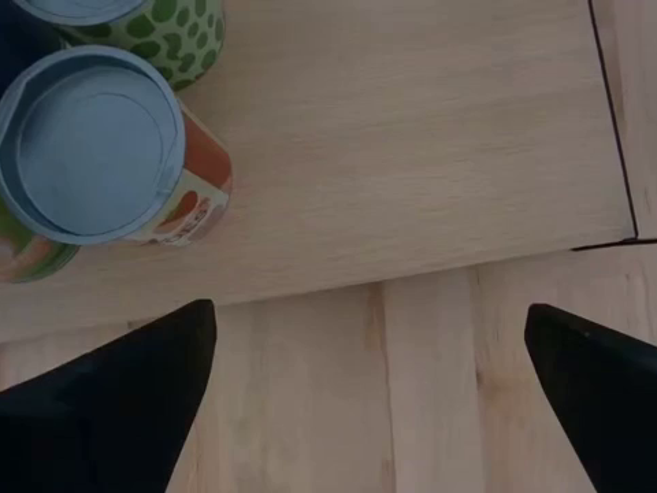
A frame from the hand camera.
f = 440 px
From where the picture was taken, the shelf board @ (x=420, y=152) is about 198 millimeters away.
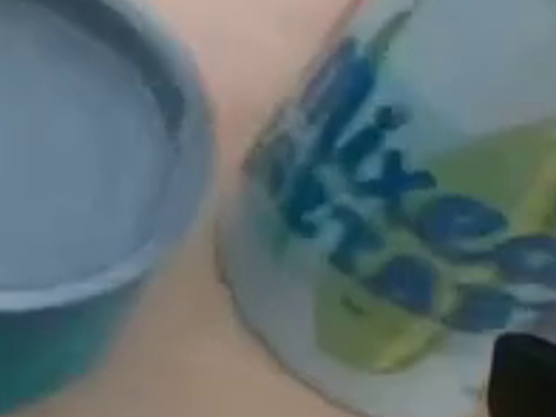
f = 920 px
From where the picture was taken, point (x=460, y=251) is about 127 millimeters away.
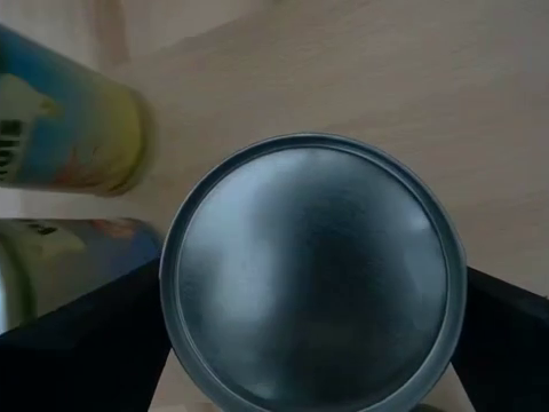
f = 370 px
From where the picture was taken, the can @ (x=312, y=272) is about 83 millimeters away.
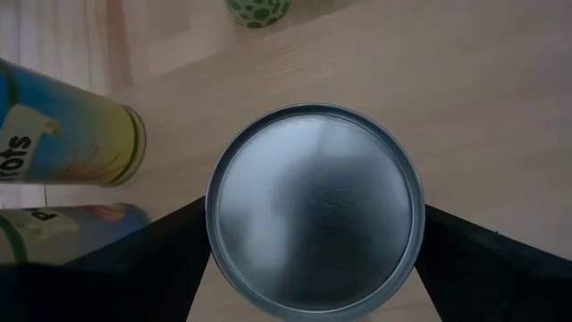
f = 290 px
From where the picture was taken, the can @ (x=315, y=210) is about 90 millimeters away.
